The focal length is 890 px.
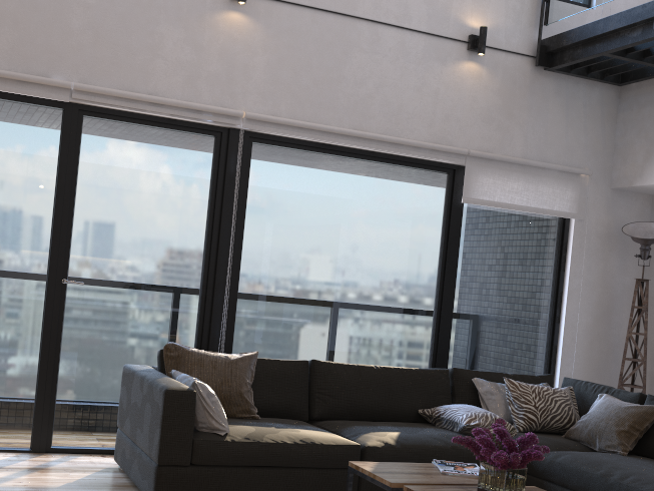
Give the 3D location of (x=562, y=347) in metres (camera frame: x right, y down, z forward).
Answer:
(1.69, 0.74, 6.49)

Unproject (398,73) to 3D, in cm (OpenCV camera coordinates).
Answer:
(46, -113, 595)

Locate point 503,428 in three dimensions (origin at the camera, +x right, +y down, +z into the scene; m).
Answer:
(0.69, 0.72, 3.51)

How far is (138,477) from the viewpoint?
14.2 feet

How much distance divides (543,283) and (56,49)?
3.71 meters

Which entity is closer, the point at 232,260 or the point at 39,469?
the point at 39,469

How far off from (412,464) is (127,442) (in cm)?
157

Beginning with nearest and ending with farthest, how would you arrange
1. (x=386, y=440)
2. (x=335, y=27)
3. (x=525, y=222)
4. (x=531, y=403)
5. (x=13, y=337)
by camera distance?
1. (x=386, y=440)
2. (x=13, y=337)
3. (x=531, y=403)
4. (x=335, y=27)
5. (x=525, y=222)

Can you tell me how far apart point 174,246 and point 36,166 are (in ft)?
3.08

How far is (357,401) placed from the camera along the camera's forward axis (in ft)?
17.1

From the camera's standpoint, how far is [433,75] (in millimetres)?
6062

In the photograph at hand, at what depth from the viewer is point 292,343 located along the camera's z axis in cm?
572

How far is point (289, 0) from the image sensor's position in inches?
222

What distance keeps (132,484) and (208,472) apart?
0.62 metres

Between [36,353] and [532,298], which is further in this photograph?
[532,298]

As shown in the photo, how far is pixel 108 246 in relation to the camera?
5235 millimetres

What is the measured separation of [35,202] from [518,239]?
3.35 metres

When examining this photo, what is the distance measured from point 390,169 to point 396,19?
0.98 meters

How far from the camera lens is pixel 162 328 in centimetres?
537

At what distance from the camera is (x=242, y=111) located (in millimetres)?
5462

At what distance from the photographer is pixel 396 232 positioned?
6.04m

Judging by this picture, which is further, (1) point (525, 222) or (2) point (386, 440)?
(1) point (525, 222)

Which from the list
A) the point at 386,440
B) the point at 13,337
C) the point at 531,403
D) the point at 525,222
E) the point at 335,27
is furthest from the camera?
the point at 525,222
